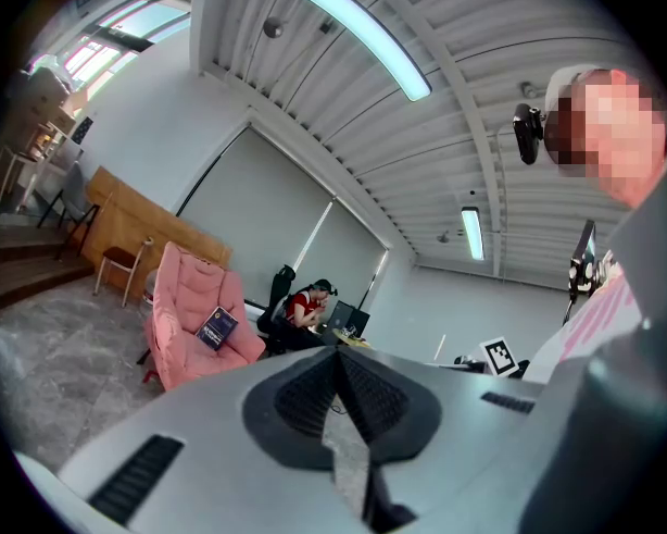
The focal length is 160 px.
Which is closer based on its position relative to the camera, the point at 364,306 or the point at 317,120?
the point at 317,120

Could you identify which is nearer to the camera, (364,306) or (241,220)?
(241,220)

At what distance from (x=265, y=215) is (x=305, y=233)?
64.3 cm

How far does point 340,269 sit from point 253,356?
2.170 meters

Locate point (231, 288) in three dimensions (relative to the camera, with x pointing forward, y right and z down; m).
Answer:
(1.129, -0.774, 0.166)

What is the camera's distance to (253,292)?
207.1 centimetres

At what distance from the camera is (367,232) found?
3.203 m

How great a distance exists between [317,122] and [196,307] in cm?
242.0

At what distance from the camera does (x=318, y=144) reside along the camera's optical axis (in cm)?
206.7

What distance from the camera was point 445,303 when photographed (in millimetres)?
3061

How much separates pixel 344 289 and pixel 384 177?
1.992m

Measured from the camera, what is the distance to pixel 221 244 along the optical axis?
1.618m

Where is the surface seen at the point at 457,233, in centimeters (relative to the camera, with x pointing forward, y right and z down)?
(245.6, 219.6, -59.8)

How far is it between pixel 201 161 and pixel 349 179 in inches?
81.96

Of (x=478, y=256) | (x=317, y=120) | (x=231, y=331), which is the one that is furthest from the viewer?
(x=478, y=256)

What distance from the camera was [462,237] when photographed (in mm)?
2486

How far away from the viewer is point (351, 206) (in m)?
2.746

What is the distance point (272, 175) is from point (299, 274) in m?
1.491

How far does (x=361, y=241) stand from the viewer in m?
3.118

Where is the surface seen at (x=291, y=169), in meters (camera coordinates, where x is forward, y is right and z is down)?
(2.203, -0.627, -1.466)

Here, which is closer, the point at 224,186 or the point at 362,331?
the point at 224,186

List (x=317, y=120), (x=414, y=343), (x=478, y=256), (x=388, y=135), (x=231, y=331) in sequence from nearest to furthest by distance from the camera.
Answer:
(x=231, y=331) < (x=388, y=135) < (x=317, y=120) < (x=478, y=256) < (x=414, y=343)

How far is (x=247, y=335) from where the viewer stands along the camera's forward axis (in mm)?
933
